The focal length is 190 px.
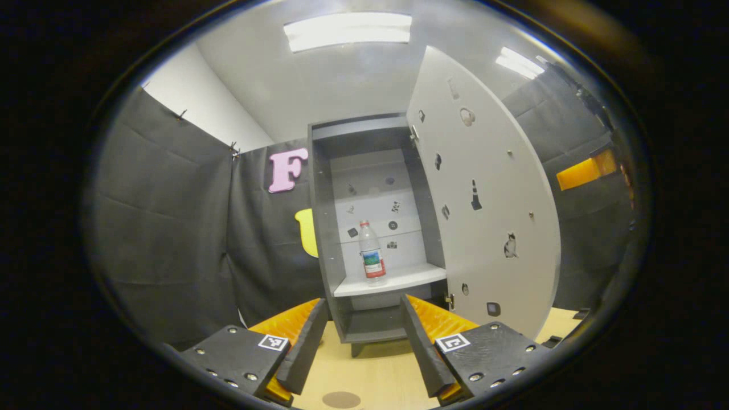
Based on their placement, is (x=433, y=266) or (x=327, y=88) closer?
(x=433, y=266)

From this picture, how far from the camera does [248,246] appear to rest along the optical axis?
3.211ft

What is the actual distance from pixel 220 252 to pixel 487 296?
1370 mm

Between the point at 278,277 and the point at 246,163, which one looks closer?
the point at 278,277

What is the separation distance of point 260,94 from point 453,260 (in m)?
2.909

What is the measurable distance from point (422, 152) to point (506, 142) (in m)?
0.396

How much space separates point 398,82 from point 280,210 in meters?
2.429

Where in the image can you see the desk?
(369, 369)

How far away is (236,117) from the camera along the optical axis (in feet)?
5.555

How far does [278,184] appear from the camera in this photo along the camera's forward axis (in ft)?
3.821

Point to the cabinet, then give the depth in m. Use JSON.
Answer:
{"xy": [369, 228], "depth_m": 0.615}

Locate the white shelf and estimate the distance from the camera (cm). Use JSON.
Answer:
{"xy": [393, 281], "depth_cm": 58.2}

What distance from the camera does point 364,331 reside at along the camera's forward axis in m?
0.527

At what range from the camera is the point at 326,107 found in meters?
2.370

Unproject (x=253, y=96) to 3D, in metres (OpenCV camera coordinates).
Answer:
(-1.560, -1.787, 1.720)

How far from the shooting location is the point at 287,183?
116.8 centimetres

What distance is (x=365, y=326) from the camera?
57.7 centimetres

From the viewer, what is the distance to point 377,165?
965 mm

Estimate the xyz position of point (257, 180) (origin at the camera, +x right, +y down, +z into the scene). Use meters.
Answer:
(-0.802, -0.230, 1.173)

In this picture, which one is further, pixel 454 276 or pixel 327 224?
pixel 327 224
